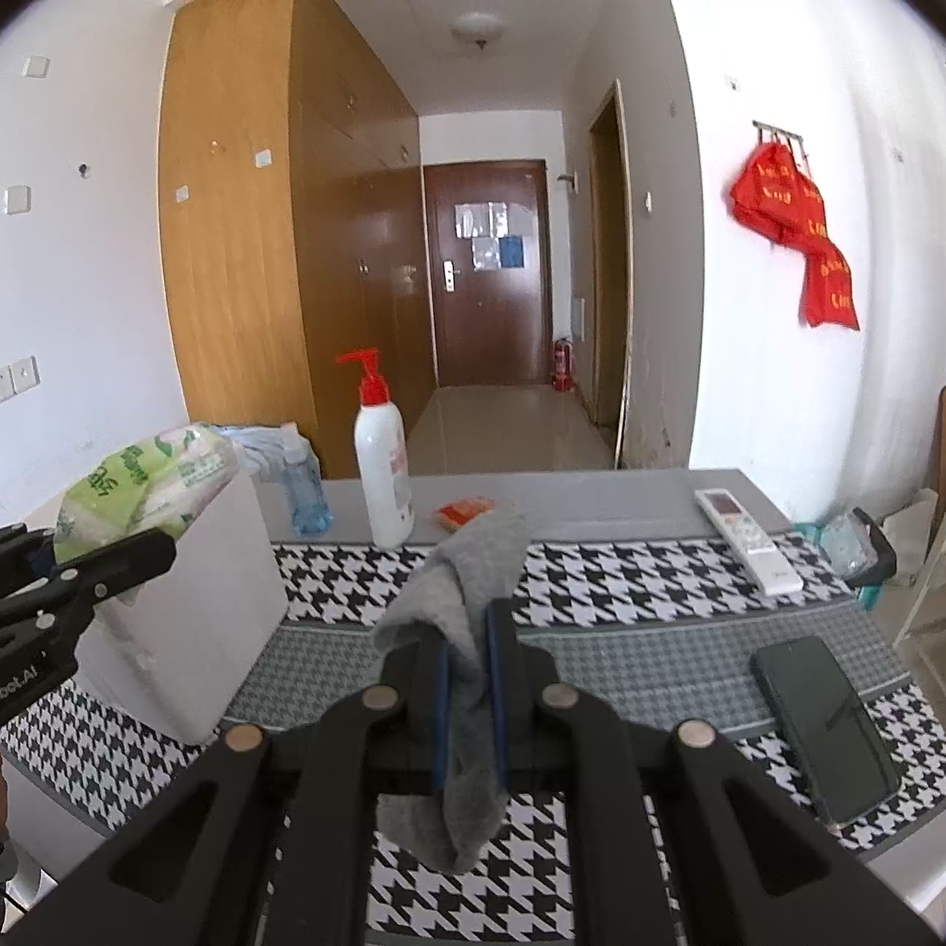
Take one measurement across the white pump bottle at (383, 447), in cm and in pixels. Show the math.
True span ≈ 5.0 cm
Edges: (355, 453), (405, 444)
Span in the image = √((405 - 355)² + (453 - 444)²) = 51 px
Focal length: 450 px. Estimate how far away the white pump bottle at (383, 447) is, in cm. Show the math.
Distance from the camera = focal length · true span / span in the image = 450 · 5.0 / 51 = 44.1 cm
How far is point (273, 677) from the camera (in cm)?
30.4
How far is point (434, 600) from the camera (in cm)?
11.5
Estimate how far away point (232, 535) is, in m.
0.293
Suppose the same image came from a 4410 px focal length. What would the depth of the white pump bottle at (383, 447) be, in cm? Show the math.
Distance from the camera = focal length · true span / span in the image = 4410 · 5.0 / 51 = 432.4 cm
